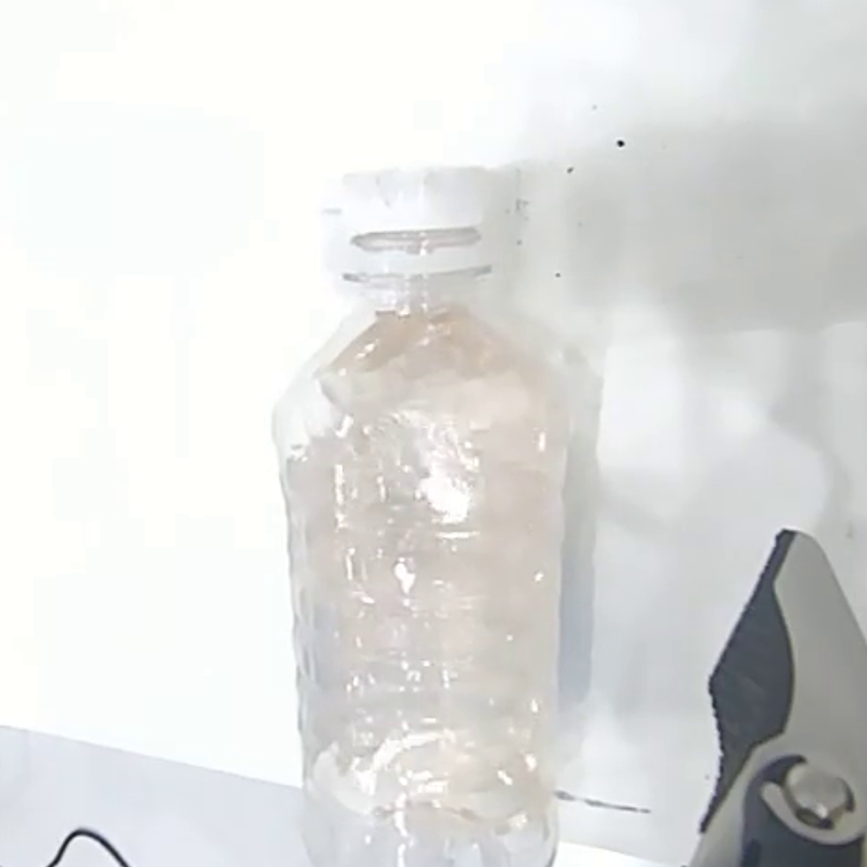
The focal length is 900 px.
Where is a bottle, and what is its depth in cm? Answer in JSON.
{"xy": [423, 436], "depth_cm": 19.1}
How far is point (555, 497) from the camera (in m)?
0.205
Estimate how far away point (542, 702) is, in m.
0.222
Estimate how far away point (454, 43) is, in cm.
19.9
